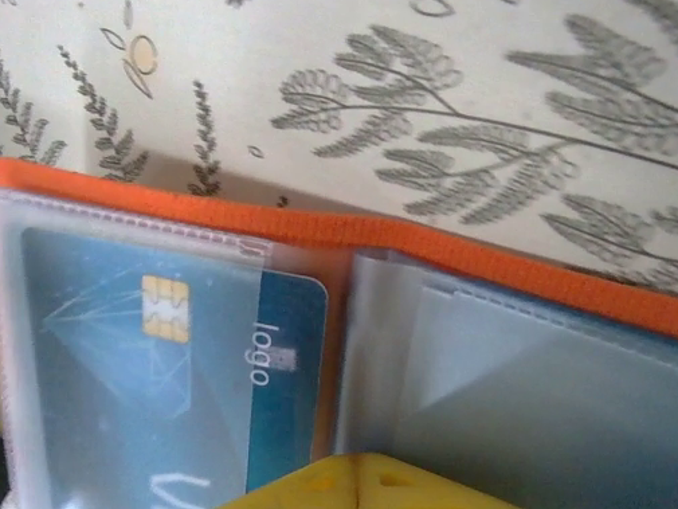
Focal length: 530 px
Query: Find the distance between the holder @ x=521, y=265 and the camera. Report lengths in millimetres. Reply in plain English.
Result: The depth is 72 mm.
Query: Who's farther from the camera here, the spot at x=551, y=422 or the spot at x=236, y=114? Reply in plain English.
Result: It would be the spot at x=236, y=114.
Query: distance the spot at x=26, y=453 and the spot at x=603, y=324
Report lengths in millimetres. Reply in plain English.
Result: Straight line: 110 mm.
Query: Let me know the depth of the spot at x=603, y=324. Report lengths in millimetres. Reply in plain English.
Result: Looks like 67 mm.
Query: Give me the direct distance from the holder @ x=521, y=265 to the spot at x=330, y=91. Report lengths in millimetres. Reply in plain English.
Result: Somewhere around 41 mm.
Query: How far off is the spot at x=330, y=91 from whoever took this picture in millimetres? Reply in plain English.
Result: Somewhere near 87 mm.
